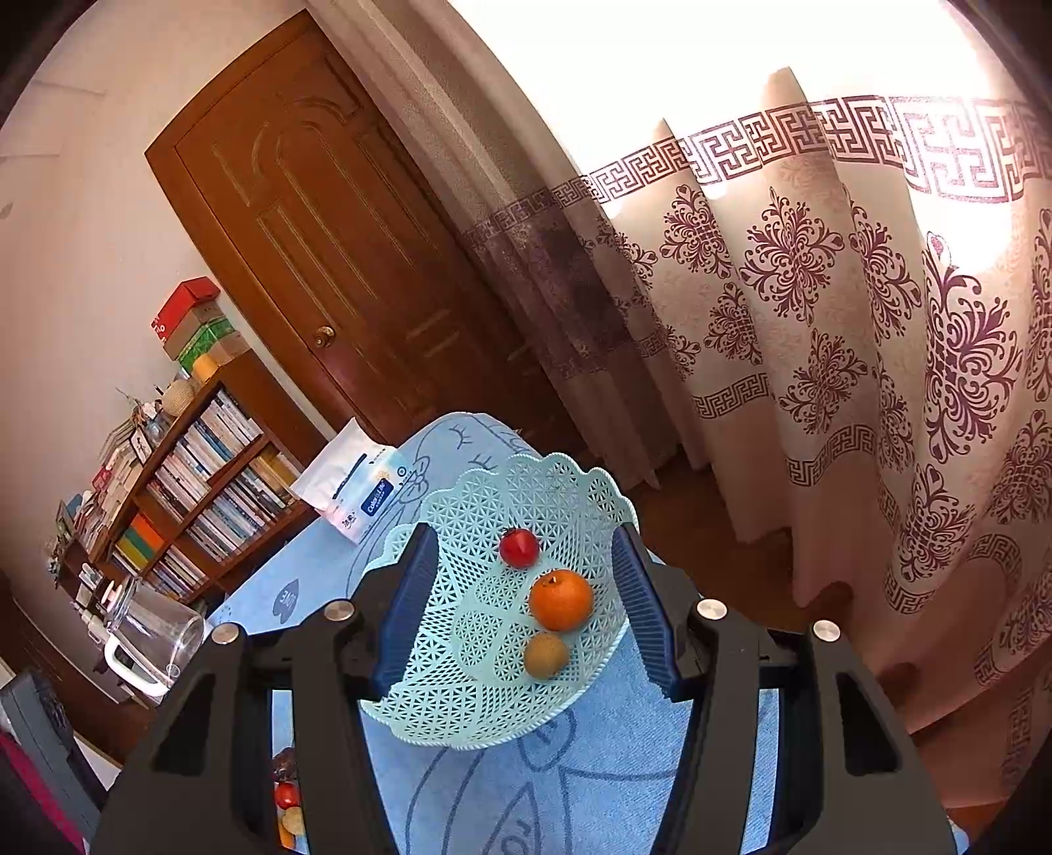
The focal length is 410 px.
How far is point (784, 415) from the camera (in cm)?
40.4
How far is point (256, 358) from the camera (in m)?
1.18
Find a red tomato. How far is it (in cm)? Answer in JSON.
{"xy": [520, 550], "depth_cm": 28.4}
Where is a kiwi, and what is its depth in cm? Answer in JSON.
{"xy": [546, 654], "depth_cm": 20.6}
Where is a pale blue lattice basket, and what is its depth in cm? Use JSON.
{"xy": [465, 692], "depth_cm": 22.3}
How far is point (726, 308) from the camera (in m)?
0.54
